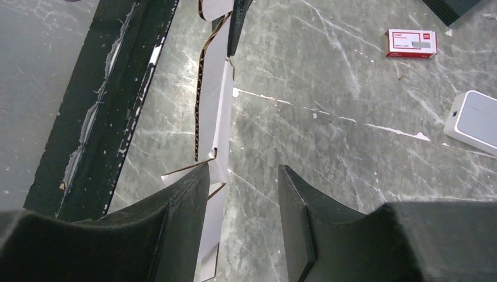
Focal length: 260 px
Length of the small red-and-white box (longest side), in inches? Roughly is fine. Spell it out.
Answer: three inches
